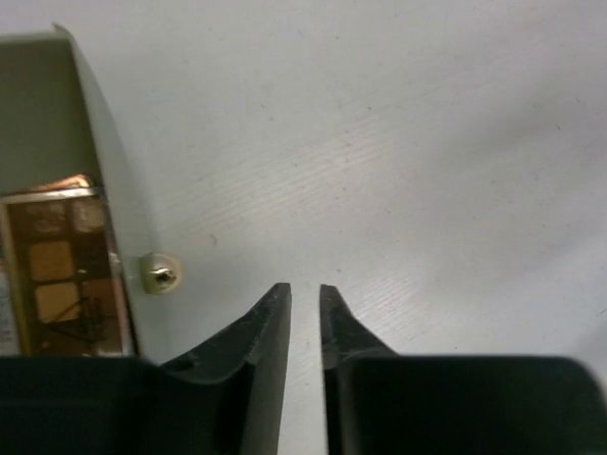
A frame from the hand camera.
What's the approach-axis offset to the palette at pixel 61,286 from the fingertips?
1.0 in

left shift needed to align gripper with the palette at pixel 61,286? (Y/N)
Y

